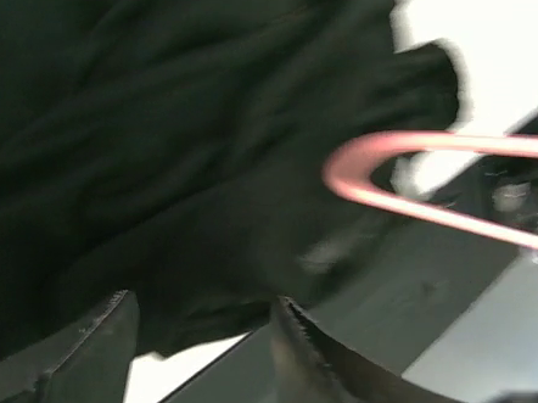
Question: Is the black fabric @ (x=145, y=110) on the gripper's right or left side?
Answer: Hmm, left.

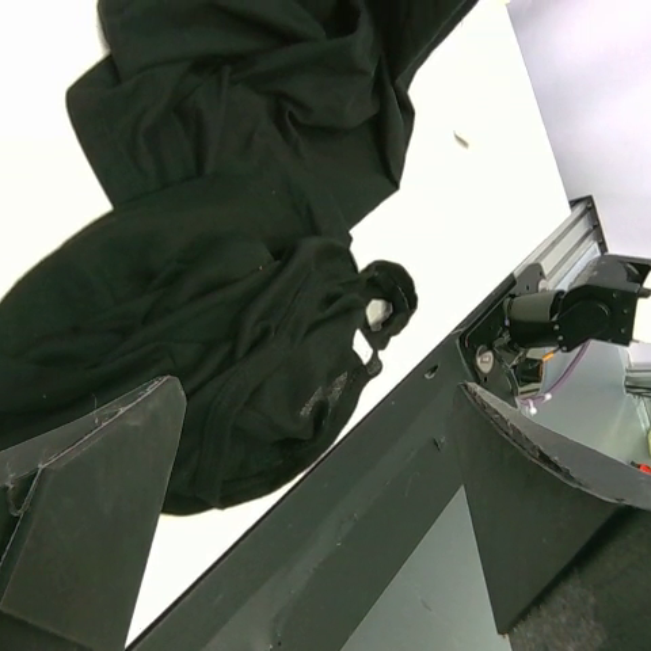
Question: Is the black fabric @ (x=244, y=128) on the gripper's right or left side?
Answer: Hmm, left.

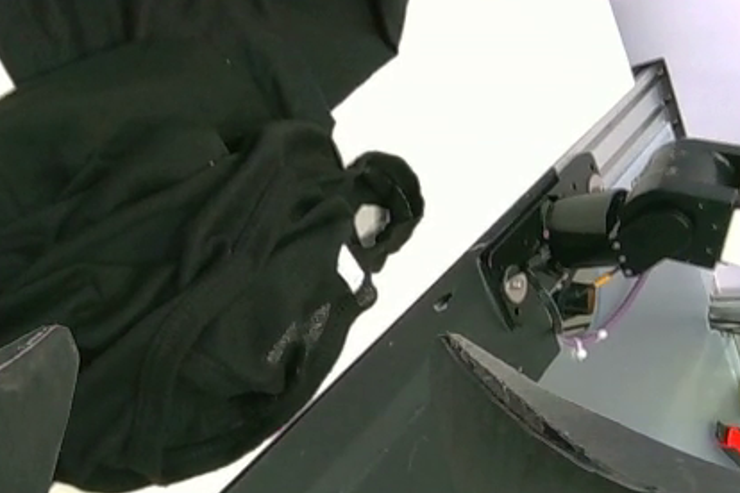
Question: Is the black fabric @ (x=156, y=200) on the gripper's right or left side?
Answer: Hmm, left.

